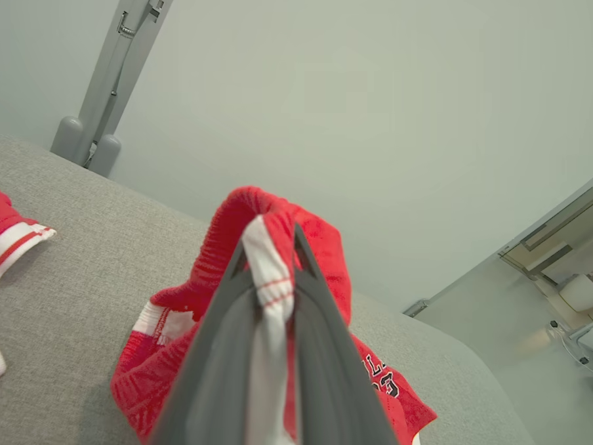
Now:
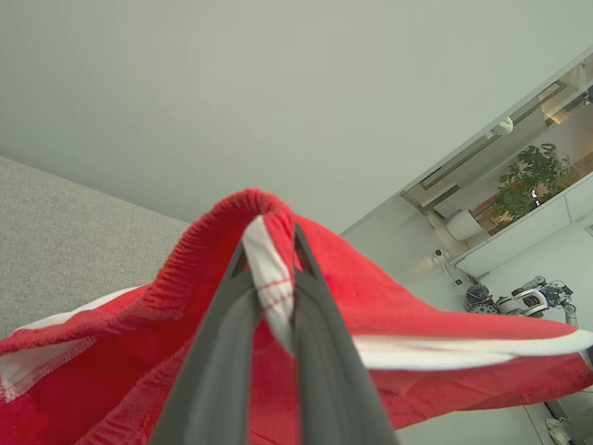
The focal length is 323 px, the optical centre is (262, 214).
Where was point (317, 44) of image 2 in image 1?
[413, 114]
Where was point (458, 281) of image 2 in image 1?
[583, 359]
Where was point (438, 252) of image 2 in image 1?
[554, 323]
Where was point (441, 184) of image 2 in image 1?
[548, 244]
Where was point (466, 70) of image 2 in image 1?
[565, 125]
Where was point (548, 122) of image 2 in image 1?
out of view
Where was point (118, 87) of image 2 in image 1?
[245, 159]
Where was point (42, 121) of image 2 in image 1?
[184, 187]
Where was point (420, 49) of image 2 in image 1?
[514, 110]
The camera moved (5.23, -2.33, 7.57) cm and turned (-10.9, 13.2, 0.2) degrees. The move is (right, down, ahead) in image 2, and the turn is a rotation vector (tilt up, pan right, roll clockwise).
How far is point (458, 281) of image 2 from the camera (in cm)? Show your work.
Match in image 1: (583, 359)
Lens distortion: too large to triangulate
Depth by eye ≈ 337.7 cm
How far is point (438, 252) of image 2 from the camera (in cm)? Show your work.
Match in image 1: (554, 323)
Lens distortion: too large to triangulate
Depth by eye ≈ 358.1 cm
